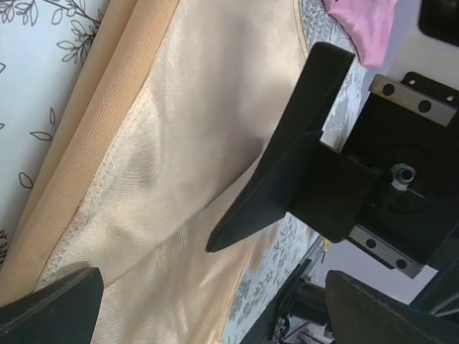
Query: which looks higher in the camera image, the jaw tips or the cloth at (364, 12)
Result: the cloth at (364, 12)
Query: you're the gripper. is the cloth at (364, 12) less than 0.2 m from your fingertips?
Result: no
